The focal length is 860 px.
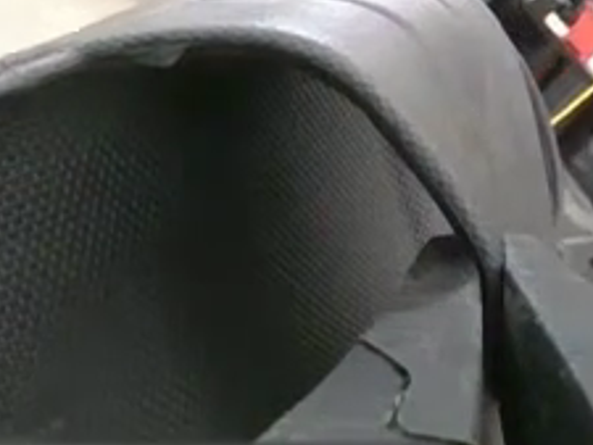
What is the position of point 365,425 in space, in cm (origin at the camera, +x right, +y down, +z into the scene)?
(0.5, 1.5, 6.3)

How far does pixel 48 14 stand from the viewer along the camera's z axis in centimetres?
247.3

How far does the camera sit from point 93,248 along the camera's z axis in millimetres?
147

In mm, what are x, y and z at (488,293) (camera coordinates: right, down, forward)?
(21, 8, 93)

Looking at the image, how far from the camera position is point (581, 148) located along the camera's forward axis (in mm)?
3694

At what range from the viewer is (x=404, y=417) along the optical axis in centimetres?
6.4

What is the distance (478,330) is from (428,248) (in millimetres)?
22

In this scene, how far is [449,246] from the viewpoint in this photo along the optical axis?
102 mm

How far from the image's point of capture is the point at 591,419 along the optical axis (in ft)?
0.206

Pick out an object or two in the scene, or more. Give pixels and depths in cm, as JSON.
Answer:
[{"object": "textured footbed", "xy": [59, 233], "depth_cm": 14.2}]

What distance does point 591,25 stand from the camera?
2368 mm

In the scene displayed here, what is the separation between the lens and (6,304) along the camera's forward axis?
13.9cm
